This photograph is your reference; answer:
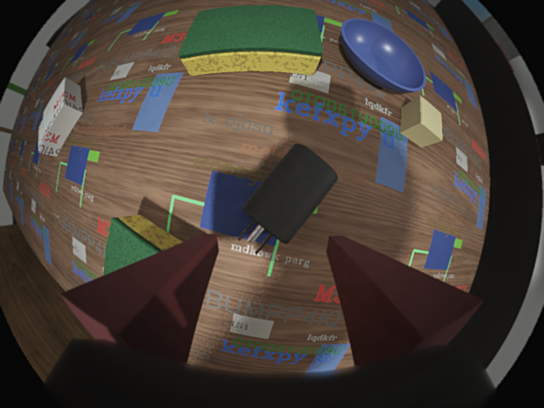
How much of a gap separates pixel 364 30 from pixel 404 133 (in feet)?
0.394

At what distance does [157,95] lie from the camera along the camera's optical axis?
0.398 ft

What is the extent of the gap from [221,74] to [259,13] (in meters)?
0.069

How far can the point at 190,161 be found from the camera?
124mm

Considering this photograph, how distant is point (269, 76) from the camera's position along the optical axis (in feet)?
0.409

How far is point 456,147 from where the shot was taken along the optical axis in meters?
0.133

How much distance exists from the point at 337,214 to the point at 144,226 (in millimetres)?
144

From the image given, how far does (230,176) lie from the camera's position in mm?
126

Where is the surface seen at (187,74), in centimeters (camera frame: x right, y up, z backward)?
(-7.7, 11.8, -12.2)

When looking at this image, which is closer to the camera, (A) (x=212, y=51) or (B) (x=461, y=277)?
(A) (x=212, y=51)

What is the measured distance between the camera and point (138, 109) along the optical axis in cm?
12.1

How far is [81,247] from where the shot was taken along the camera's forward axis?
12.0cm

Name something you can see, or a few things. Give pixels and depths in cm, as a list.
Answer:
- charger (289, 195): 8.9 cm
- sponge (252, 40): 9.2 cm
- cube (421, 122): 9.9 cm
- bowl (382, 56): 12.4 cm

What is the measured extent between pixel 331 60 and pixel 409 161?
0.119 meters

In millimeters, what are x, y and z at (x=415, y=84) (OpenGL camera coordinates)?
(138, 115, -107)

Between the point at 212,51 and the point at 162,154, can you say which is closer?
the point at 212,51

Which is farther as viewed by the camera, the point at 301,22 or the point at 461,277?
the point at 461,277

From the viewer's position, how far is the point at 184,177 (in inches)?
4.89
